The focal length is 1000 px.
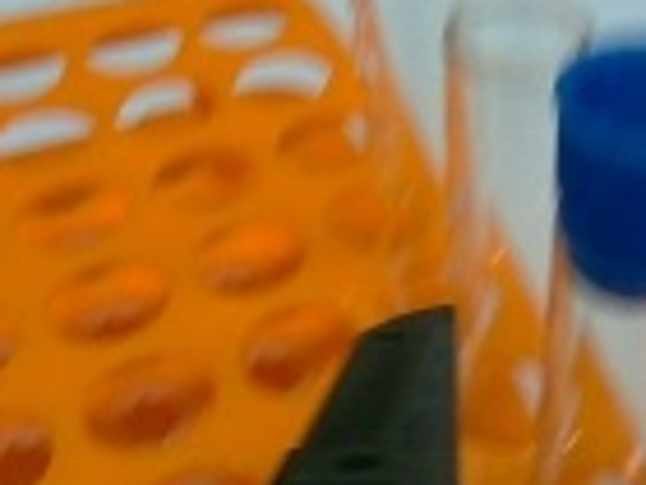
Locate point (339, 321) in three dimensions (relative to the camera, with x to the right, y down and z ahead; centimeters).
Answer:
(0.3, 1.2, 15.7)

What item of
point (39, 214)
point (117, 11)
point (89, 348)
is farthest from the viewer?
point (117, 11)

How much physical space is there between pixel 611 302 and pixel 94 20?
161mm

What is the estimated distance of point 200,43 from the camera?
217mm

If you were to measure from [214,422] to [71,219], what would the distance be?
0.053 m

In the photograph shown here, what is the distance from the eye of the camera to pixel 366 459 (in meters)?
0.075

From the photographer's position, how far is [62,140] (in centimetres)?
19.8

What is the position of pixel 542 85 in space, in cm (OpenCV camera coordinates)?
(2.2, -1.6, 10.0)

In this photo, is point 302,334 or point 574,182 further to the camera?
point 302,334

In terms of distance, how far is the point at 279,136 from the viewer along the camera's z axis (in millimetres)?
192

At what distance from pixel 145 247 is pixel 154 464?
4.3cm

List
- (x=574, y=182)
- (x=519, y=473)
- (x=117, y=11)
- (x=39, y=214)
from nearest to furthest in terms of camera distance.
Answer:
(x=574, y=182) < (x=519, y=473) < (x=39, y=214) < (x=117, y=11)

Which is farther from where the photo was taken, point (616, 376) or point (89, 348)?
point (89, 348)

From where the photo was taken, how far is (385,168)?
18.5 centimetres

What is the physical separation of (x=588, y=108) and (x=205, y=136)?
0.395 ft

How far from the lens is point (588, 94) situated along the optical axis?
3.19 inches

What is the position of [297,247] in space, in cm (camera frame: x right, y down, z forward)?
(-0.3, 0.1, 17.0)

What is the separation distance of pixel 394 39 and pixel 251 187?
0.066 m

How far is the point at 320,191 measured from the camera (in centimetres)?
18.0

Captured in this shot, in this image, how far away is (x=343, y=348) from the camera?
154 millimetres

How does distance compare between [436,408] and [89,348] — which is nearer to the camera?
[436,408]

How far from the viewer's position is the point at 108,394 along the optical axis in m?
0.151
